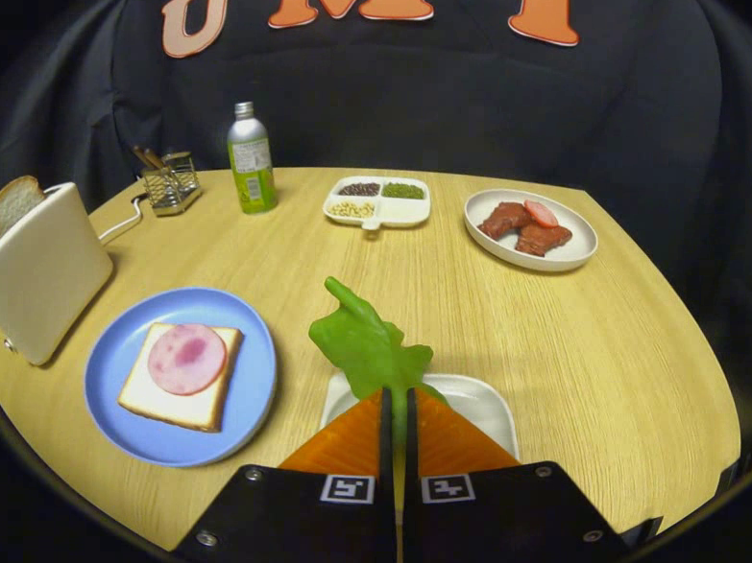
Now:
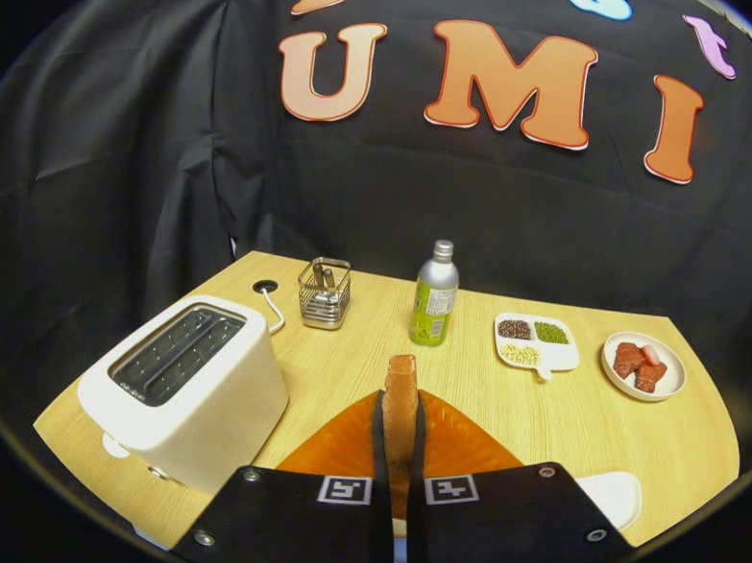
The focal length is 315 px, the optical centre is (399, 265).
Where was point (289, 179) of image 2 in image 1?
[175, 111]
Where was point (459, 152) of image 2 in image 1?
[305, 45]
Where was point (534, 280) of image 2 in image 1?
[405, 156]
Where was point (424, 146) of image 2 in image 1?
[275, 48]
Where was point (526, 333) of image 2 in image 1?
[372, 192]
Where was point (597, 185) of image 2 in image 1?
[454, 49]
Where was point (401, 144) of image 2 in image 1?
[254, 52]
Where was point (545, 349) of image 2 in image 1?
[387, 204]
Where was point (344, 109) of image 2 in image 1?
[207, 40]
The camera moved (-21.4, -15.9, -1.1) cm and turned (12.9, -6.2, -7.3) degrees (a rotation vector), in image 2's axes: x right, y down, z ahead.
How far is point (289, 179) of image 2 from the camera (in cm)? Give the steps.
In image 1: (175, 111)
Lens distortion: too large to triangulate
Depth ≈ 83.0 cm
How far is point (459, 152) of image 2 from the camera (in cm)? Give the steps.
In image 1: (305, 45)
Lens distortion: too large to triangulate
Depth ≈ 63.1 cm
